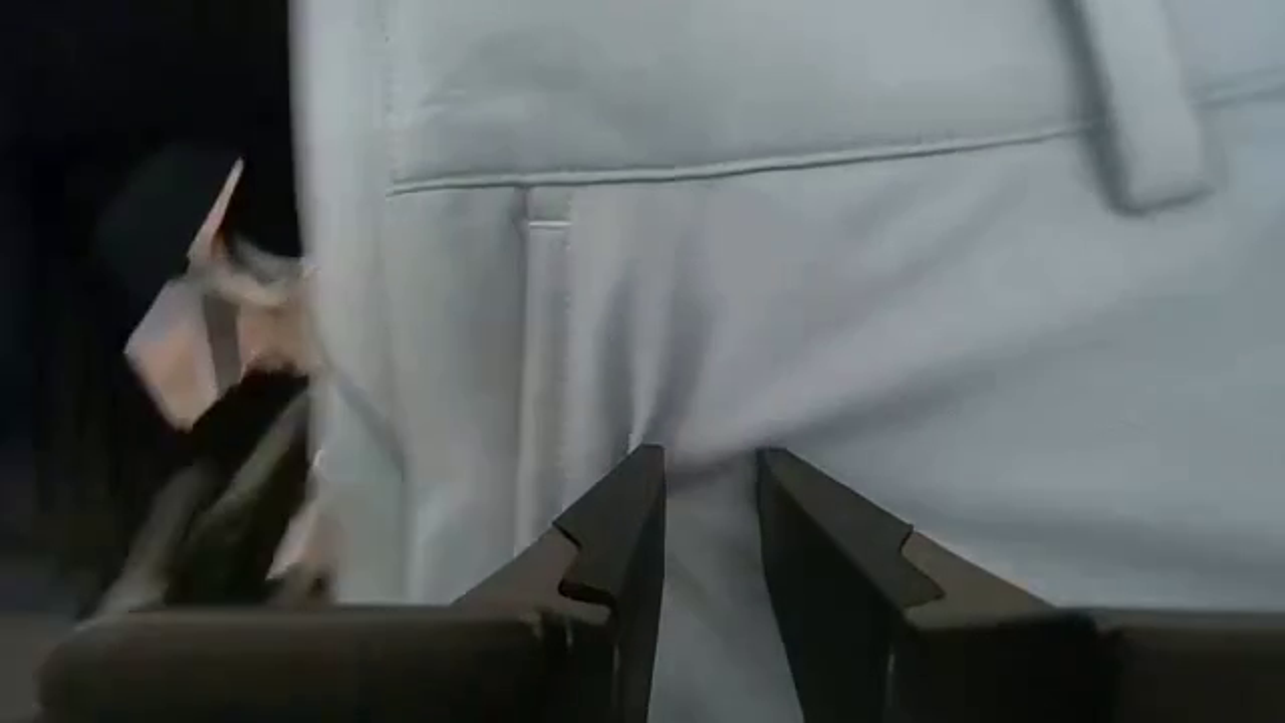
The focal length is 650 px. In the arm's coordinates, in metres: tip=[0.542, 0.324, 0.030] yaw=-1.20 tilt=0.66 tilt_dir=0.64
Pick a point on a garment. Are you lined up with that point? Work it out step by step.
Garment: pixel (868, 233)
Spot straight below the gripper: (709, 476)
Offset right in the picture ≈ 0.028 m
Offset up in the picture ≈ 0.039 m
Picture right, in the arm's axes = (cos(yaw), sin(yaw)) = (cos(-1.20), sin(-1.20)) = (0.362, -0.932)
Picture up, in the arm's axes = (-sin(yaw), cos(yaw)) = (0.932, 0.362)
Move = offset right × picture right + offset up × picture up = 0.028 × (0.362, -0.932) + 0.039 × (0.932, 0.362) = (0.046, -0.012) m
New position = tip + move = (0.542, 0.324) + (0.046, -0.012) = (0.588, 0.312) m
Distance to move = √(0.046² + (-0.012)²) = 0.048 m
Lined up (within 0.02 m)? 0.048 ≥ 0.02, so no
